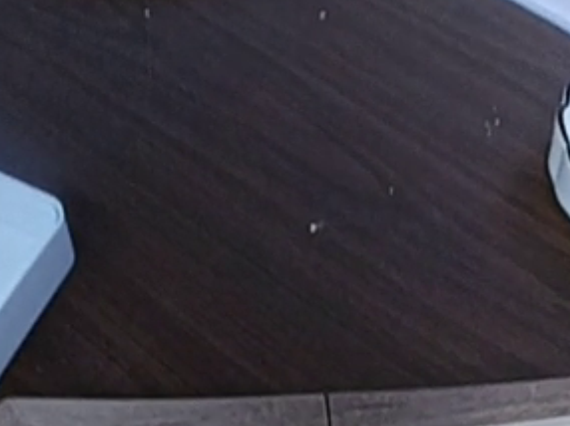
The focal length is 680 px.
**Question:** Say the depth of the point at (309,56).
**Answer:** That's 441 mm.

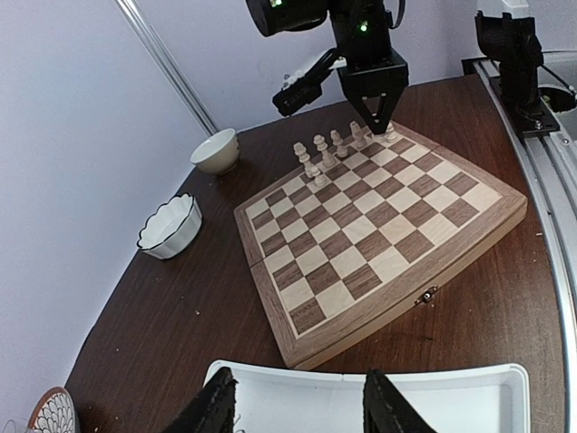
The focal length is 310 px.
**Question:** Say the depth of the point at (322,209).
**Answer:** That's 376 mm.

